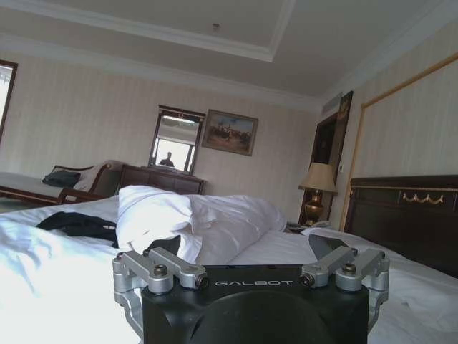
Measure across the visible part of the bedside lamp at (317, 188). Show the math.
Real size: about 55.6 cm
Edges: (313, 162), (322, 212)
Size in pixels = sqrt((322 - 313)^2 + (212 - 162)^2) = 51 px
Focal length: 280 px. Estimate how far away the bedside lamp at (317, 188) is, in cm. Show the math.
Distance from the camera = focal length * real size / size in pixels = 280 * 55.6 / 51 = 305.3 cm
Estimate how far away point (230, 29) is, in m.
3.18
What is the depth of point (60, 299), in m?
0.72
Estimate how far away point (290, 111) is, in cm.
449.0
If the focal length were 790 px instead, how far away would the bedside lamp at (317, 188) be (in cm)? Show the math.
Distance from the camera = focal length * real size / size in pixels = 790 * 55.6 / 51 = 861.3 cm
